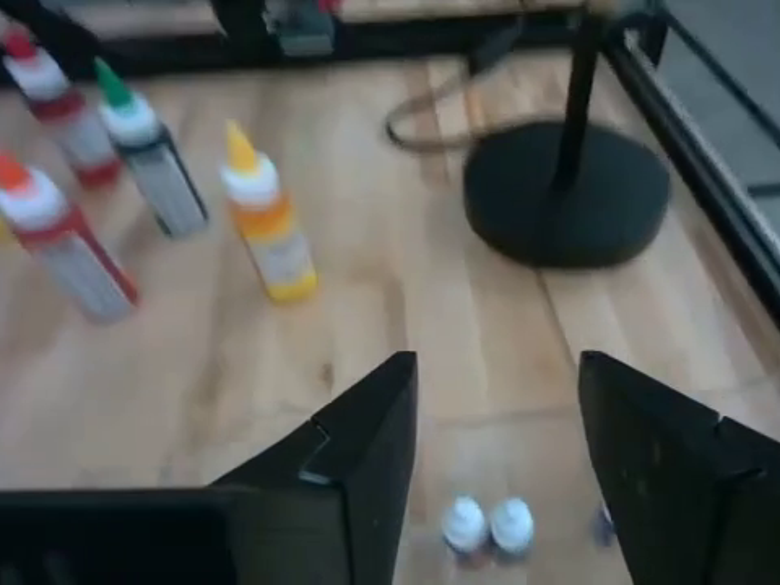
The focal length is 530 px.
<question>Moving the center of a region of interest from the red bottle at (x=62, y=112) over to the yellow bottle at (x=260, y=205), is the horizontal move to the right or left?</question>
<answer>Right</answer>
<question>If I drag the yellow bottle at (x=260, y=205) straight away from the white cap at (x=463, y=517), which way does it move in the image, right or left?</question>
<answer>Left</answer>
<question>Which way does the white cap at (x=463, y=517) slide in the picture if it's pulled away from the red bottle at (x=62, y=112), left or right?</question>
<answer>Right</answer>
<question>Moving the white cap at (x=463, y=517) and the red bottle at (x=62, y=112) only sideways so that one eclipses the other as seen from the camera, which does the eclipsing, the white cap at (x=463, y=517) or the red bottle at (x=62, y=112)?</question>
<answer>The white cap</answer>
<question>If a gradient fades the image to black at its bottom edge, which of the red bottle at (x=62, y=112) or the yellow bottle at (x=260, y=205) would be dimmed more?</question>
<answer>The yellow bottle</answer>
